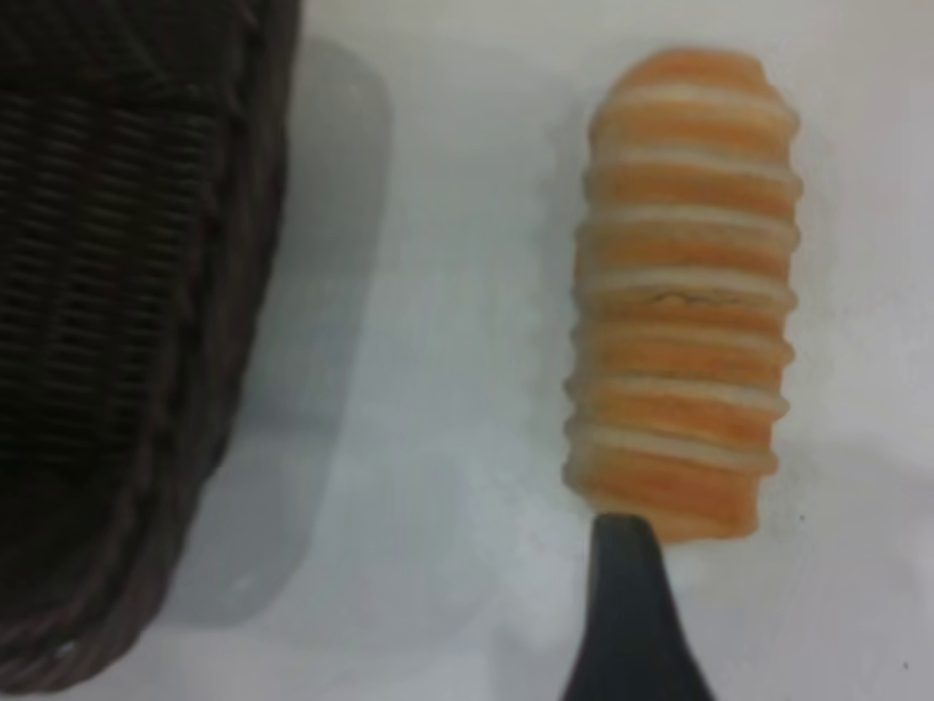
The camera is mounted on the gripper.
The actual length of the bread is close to 150mm.
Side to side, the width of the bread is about 63mm.
